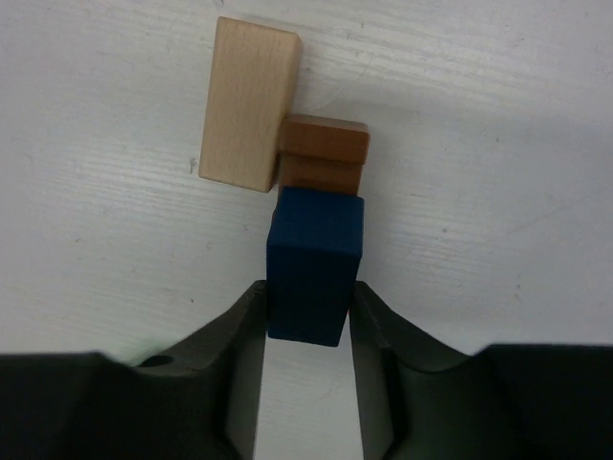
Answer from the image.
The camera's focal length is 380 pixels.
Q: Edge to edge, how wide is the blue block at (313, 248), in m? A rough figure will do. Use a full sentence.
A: The estimated width of the blue block at (313, 248) is 0.03 meters.
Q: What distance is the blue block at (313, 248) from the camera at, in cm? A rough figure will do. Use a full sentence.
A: The camera is separated from the blue block at (313, 248) by 12 centimeters.
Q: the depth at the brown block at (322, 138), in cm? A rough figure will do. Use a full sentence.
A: From the viewpoint of this photo, the brown block at (322, 138) is 13 centimeters away.
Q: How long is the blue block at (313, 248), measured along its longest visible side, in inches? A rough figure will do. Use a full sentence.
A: The span of the blue block at (313, 248) along its longest direction is 2 inches.
